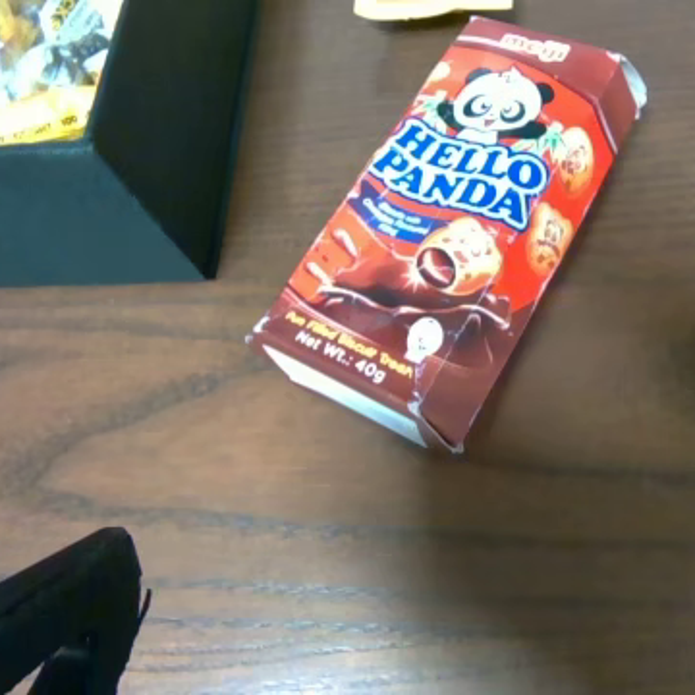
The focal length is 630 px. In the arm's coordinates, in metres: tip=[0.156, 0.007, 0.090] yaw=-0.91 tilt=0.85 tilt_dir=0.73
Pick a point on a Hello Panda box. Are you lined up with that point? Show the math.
Hello Panda box: pixel (392, 325)
Spot straight below the gripper: (462, 598)
Gap right in the image ≈ -0.017 m
Gap up in the image ≈ 0.071 m
Image right, in the arm's axes = (cos(yaw), sin(yaw)) = (cos(-0.91), sin(-0.91)) = (0.614, -0.790)
Image up, in the arm's axes = (-sin(yaw), cos(yaw)) = (0.790, 0.614)
Move = gap right × image right + gap up × image up = -0.017 × (0.614, -0.790) + 0.071 × (0.790, 0.614) = (0.046, 0.057) m
Target = tip + move = (0.156, 0.007) + (0.046, 0.057) = (0.202, 0.064) m
Distance to move = √(0.046² + 0.057²) = 0.073 m
Lined up (within 0.02 m)? 0.073 ≥ 0.02, so no
